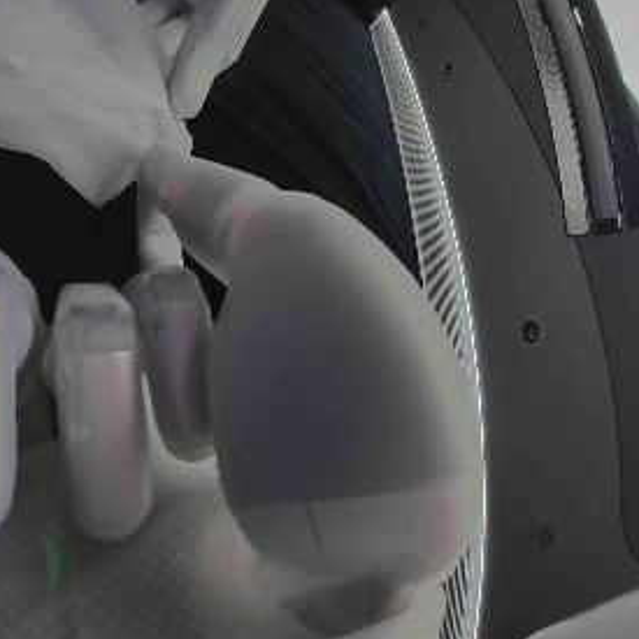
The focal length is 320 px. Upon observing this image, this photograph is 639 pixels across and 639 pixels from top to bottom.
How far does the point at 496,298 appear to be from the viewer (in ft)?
4.419

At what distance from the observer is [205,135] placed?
804 millimetres

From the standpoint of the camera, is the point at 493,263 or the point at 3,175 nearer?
the point at 3,175

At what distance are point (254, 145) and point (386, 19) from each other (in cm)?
222.6

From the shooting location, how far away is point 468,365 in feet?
4.381

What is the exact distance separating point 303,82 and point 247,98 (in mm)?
434

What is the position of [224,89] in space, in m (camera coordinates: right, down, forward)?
(-0.295, -0.623, 0.898)

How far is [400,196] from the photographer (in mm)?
1741

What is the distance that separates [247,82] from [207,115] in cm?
28.2

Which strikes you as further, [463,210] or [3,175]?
[463,210]

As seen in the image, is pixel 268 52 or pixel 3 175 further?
pixel 268 52

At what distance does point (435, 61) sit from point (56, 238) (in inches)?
89.52

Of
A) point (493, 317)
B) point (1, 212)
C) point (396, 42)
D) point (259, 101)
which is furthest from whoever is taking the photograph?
point (396, 42)

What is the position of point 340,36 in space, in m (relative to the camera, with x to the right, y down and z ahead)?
(0.241, -1.523, 1.814)

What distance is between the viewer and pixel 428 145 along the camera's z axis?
5.725 feet

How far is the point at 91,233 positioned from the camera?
511 millimetres

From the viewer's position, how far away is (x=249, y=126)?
0.954 metres

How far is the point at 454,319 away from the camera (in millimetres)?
1442

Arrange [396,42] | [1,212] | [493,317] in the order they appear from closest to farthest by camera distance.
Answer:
[1,212], [493,317], [396,42]

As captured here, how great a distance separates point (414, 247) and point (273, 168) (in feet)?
3.248

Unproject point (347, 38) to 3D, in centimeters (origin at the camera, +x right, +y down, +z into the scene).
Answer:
(29.8, -156.0, 188.3)

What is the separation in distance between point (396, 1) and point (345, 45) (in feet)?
3.215

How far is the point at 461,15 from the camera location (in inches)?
65.24
